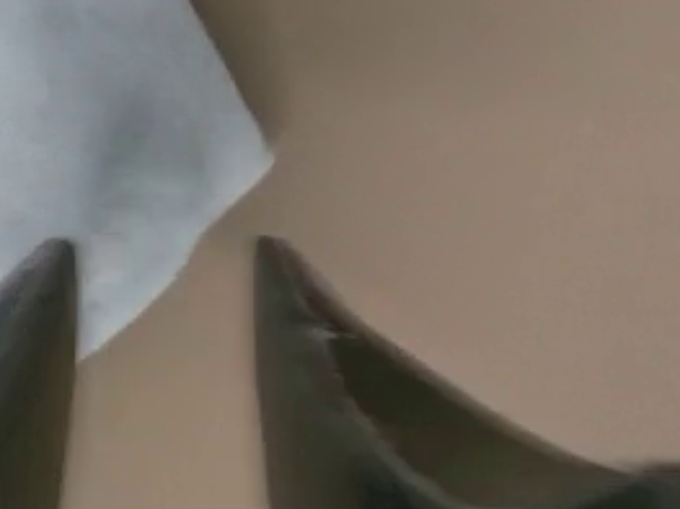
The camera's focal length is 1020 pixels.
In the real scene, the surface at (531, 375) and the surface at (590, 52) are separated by 6 cm, point to point.
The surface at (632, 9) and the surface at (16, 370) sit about 12 cm from each other.
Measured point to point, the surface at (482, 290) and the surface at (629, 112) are 4 cm apart.
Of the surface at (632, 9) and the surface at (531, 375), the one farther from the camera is the surface at (531, 375).
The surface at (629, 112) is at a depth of 17 cm.
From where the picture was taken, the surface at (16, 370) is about 9 cm away.
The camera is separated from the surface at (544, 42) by 17 cm.
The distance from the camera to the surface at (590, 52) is 17 cm.
